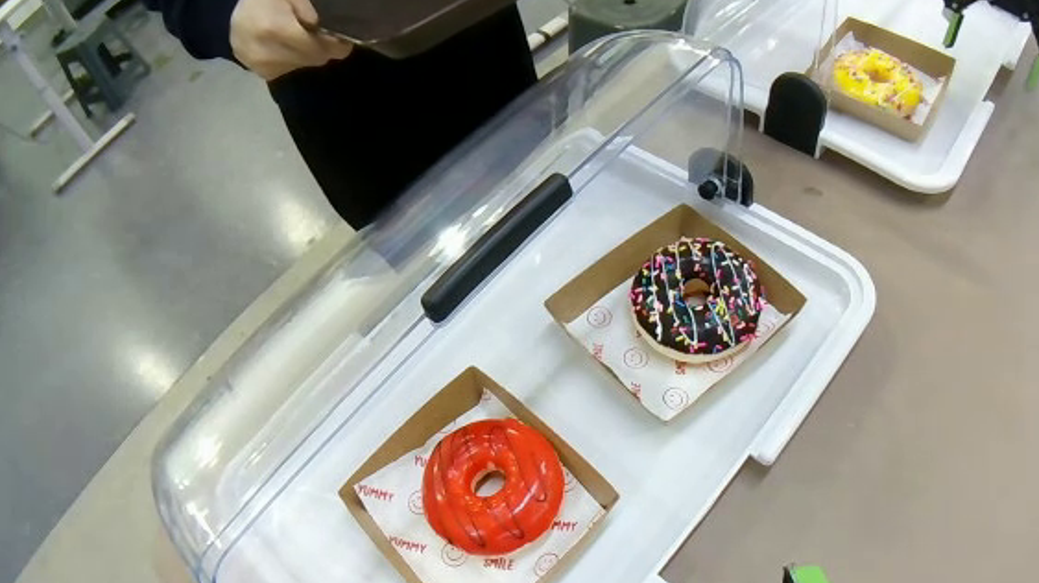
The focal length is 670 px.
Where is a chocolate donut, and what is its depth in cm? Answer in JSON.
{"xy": [700, 266], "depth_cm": 46.2}
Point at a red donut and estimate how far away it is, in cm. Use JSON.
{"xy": [502, 521], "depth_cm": 39.8}
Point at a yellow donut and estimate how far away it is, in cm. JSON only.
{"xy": [868, 76], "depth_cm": 56.0}
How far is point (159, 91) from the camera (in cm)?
232.7
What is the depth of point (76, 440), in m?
1.58
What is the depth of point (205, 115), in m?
2.15
